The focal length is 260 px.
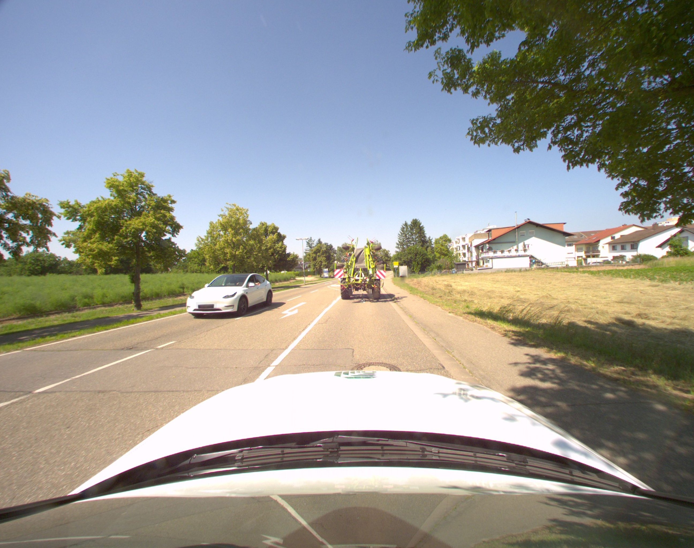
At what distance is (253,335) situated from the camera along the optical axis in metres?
6.65

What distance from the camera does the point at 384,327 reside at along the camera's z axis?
7218mm

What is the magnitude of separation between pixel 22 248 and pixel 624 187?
1872 centimetres

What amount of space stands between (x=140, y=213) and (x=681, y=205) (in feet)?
70.6

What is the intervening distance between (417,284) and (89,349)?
84.5 feet

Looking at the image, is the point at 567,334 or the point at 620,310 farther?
the point at 620,310

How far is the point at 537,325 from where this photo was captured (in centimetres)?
717

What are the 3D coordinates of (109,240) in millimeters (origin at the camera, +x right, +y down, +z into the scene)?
(-13064, -1686, 13999)

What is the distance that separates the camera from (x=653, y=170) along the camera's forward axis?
4155 millimetres

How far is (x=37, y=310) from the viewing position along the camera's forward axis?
54.1ft

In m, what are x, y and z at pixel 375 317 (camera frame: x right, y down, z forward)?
(0.79, 1.52, 8.80)

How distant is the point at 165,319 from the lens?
31.5 ft

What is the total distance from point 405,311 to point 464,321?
2.91 meters

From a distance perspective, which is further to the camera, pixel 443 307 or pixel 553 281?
pixel 553 281

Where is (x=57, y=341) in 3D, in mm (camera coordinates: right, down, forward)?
(-7234, 1681, 6373)

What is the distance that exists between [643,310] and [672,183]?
13267mm

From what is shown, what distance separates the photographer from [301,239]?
35.2m

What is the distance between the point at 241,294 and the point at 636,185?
11.5 m

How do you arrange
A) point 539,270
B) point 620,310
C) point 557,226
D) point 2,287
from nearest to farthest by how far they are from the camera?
point 620,310 < point 2,287 < point 539,270 < point 557,226

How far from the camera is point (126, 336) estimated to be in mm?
6837

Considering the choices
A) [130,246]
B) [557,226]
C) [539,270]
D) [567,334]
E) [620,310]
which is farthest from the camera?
[557,226]

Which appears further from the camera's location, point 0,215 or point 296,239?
point 296,239

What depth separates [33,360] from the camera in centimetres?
494
